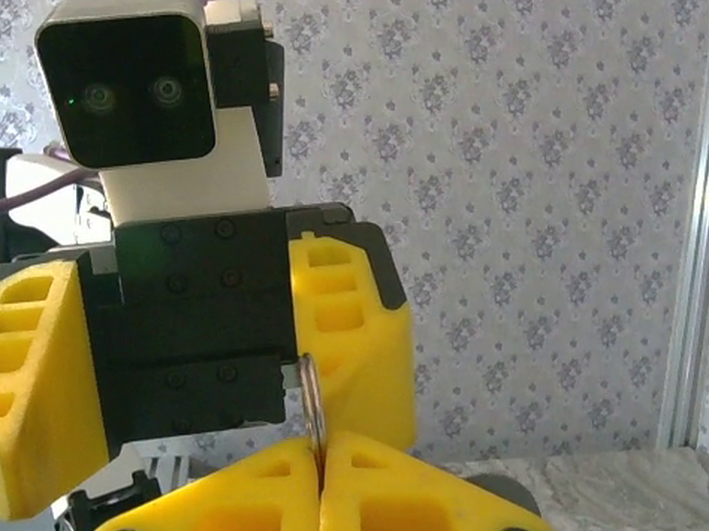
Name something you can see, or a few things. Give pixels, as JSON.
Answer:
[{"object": "pinched ring", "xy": [311, 409]}]

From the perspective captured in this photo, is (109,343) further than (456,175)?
No

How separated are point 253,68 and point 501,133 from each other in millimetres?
683

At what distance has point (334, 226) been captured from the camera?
0.168 m

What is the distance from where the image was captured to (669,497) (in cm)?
74.6

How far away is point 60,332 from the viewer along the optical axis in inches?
5.14

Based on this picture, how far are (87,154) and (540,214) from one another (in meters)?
0.745

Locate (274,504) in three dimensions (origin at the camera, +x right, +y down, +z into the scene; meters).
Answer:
(-0.010, 0.029, 0.072)

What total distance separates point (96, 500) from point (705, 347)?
84.5 cm

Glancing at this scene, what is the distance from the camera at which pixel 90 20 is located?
0.135 metres

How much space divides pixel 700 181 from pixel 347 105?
1.707 ft

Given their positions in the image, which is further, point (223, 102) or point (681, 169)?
point (681, 169)

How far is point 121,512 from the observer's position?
421 mm

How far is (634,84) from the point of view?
0.817 metres

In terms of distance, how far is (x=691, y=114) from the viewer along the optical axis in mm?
843

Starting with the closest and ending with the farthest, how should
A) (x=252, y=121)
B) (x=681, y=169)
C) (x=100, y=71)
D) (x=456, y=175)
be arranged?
1. (x=100, y=71)
2. (x=252, y=121)
3. (x=456, y=175)
4. (x=681, y=169)

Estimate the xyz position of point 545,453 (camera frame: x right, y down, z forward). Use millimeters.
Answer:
(283, 281, 900)

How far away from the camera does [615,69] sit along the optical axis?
31.75 inches
